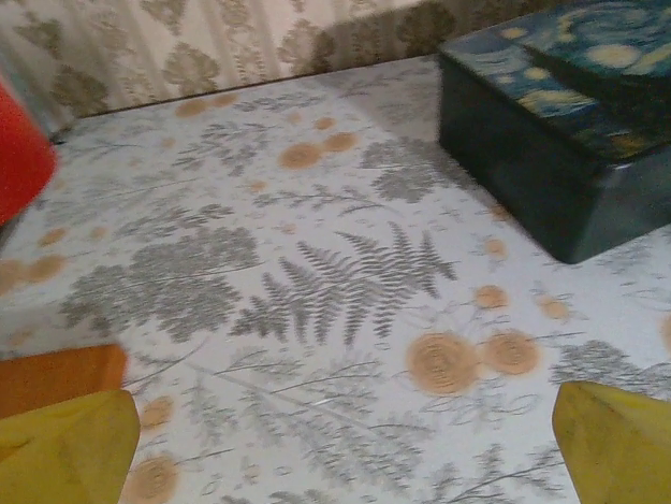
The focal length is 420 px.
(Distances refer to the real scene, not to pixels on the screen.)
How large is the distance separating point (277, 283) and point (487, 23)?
0.409 metres

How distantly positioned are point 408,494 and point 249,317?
14.8 cm

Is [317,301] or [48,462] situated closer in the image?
[48,462]

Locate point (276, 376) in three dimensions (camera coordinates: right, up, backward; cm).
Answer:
(-3.7, -7.7, -25.9)

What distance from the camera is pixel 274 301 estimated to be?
296 mm

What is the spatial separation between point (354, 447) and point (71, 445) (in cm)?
17.7

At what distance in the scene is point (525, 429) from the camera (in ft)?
0.716

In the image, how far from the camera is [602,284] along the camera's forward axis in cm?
26.6

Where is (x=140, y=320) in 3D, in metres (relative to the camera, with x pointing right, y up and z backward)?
(-0.142, -0.050, -0.302)

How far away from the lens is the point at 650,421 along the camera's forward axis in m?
0.071

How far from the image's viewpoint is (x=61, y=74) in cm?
49.5

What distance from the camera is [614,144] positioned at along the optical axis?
22.4 cm

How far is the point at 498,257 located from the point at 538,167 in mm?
66

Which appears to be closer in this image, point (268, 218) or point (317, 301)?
point (317, 301)

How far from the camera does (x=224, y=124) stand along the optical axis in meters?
0.461

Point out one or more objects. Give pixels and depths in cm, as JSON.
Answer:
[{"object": "box", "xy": [559, 157], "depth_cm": 24.2}]

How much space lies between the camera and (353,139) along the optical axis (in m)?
0.406

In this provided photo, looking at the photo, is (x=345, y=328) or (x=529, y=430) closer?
(x=529, y=430)
